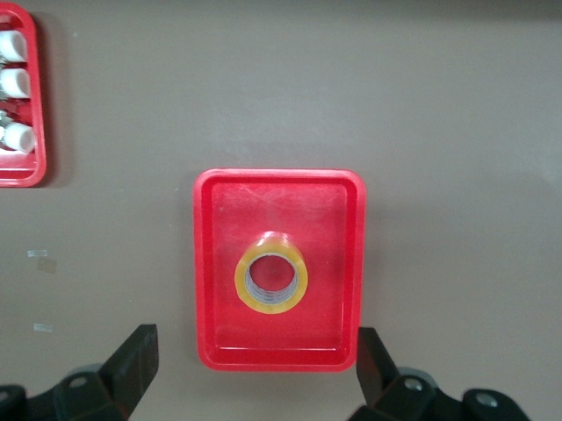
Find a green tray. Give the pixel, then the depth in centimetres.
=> No green tray in this image.
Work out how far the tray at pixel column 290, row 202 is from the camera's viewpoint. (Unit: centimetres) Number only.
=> 55.0
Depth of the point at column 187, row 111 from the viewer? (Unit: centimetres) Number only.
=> 53.2
